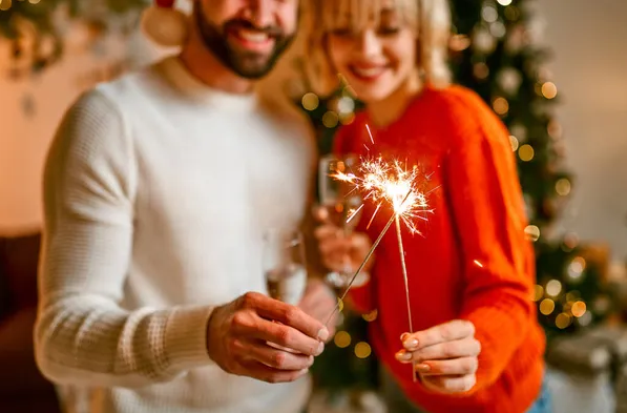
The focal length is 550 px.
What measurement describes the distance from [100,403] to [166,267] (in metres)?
0.23

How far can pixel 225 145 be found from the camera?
0.73 metres

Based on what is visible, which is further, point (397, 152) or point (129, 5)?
point (129, 5)

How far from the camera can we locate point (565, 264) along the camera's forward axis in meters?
1.49

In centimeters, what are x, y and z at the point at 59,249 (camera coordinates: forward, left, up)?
(64, 29, -5)

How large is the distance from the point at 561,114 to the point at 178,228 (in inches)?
48.3

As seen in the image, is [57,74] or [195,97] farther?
[57,74]

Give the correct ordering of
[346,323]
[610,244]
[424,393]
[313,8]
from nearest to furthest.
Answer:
[424,393] < [313,8] < [346,323] < [610,244]

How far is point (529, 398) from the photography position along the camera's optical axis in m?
0.59

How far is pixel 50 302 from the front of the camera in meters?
0.63

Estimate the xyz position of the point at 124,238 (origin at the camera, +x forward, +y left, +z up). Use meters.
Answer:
(0.67, 0.23, -0.04)

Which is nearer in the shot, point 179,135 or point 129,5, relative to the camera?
point 179,135

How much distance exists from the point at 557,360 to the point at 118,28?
1456 mm

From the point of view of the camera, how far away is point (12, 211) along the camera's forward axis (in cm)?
163

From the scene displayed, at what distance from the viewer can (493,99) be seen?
1449 mm

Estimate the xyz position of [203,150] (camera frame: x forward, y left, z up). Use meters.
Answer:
(0.71, 0.14, 0.07)

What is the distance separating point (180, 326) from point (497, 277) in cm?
31

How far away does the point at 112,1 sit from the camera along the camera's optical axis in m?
1.29

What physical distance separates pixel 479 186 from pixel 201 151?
14.5 inches

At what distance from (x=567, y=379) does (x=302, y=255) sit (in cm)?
41

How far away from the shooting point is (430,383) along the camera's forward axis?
0.44 meters

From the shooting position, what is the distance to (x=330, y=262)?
656mm

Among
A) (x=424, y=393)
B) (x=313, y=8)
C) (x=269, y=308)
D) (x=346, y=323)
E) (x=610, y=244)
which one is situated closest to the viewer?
(x=269, y=308)
